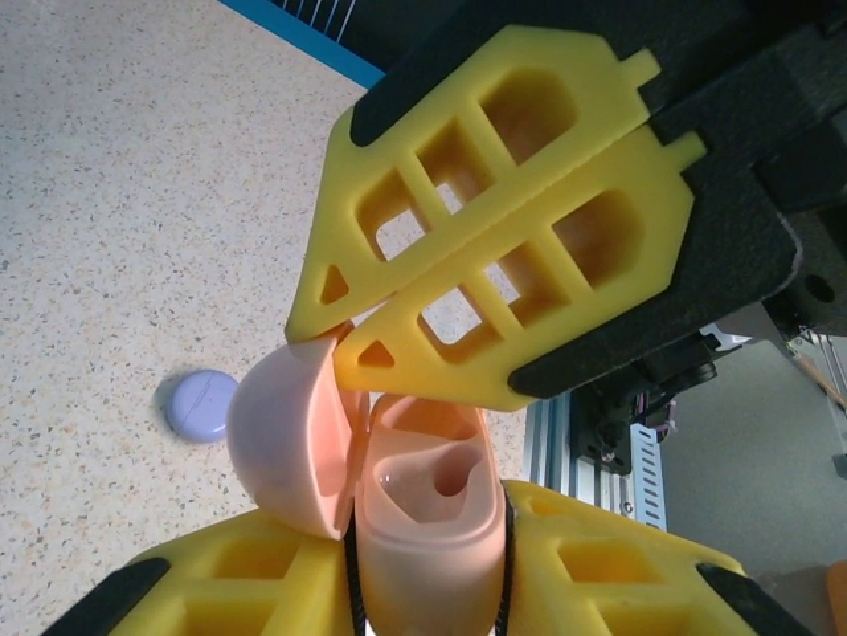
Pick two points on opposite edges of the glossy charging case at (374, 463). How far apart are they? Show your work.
Physical span: about 4.7 cm
Edges: (270, 353), (499, 595)
Apparent span = sqrt((499 - 270)^2 + (595 - 353)^2) = 333 px
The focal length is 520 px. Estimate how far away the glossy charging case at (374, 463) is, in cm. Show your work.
Depth = focal length * physical span / apparent span = 520 * 4.7 / 333 = 7.3 cm
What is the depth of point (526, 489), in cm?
7.9
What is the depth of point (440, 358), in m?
0.077
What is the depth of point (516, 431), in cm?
47.0
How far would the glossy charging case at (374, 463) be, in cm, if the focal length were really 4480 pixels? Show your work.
Depth = focal length * physical span / apparent span = 4480 * 4.7 / 333 = 63.2 cm
